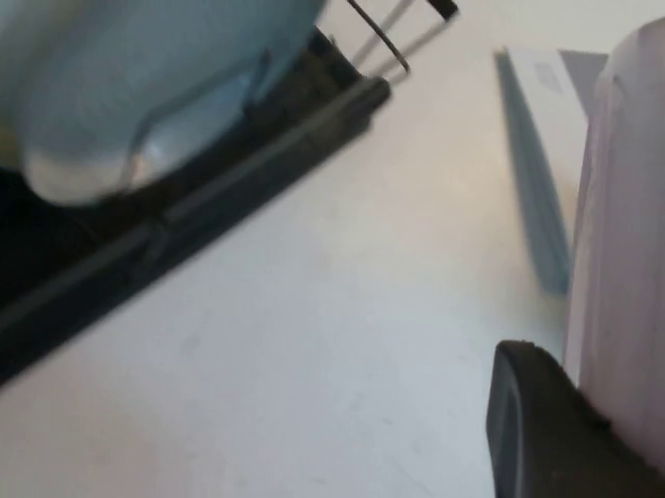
| 3D distance between the spot at (241, 223) and the spot at (312, 166) | 6 cm. |
| the spot at (31, 346) distance to camera | 31 cm. |
| far object the spot at (312, 166) vs the spot at (127, 300) | The spot at (312, 166). |
| spatial distance the spot at (572, 453) to the spot at (127, 300) | 30 cm. |
| the spot at (241, 223) distance to camera | 39 cm. |
| depth reading for the spot at (133, 280) | 34 cm. |
